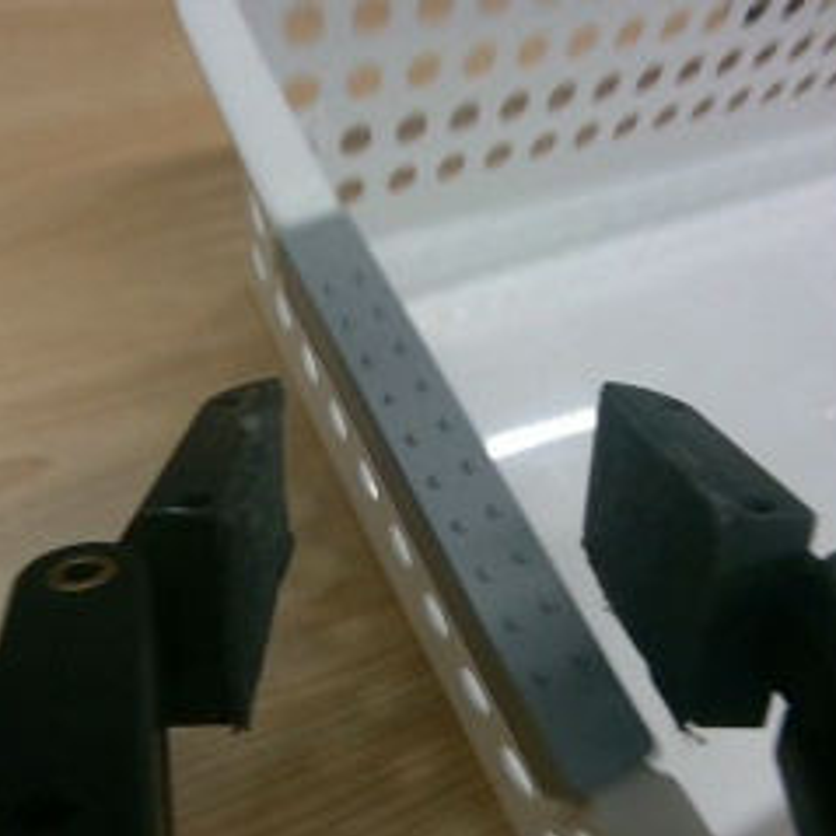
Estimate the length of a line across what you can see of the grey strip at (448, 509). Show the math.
Physical size ≈ 1.2 cm
Edges: (410, 530), (500, 483)
Size in pixels = √((500 − 410)² + (530 − 483)²) = 102 px
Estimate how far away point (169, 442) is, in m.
0.178
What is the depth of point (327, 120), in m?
0.176
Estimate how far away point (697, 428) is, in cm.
8.8
